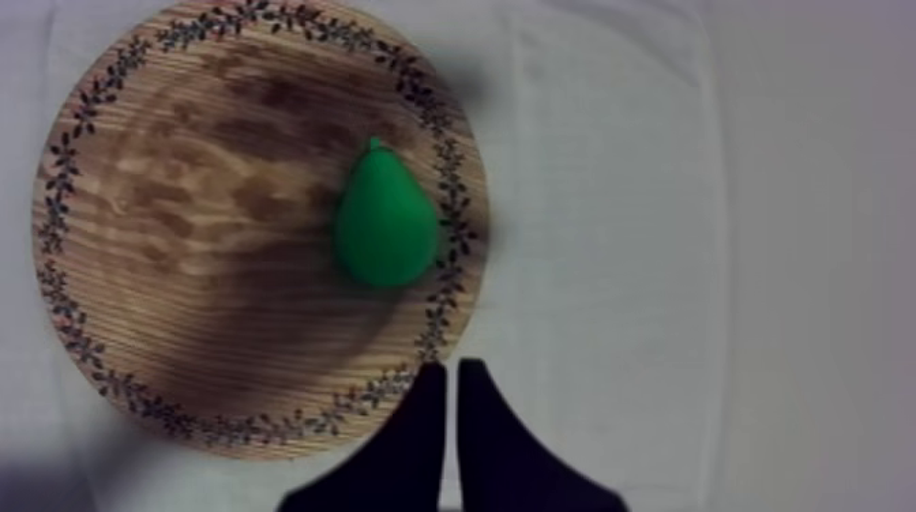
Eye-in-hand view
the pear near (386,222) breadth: 5.9 cm
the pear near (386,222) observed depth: 28.9 cm
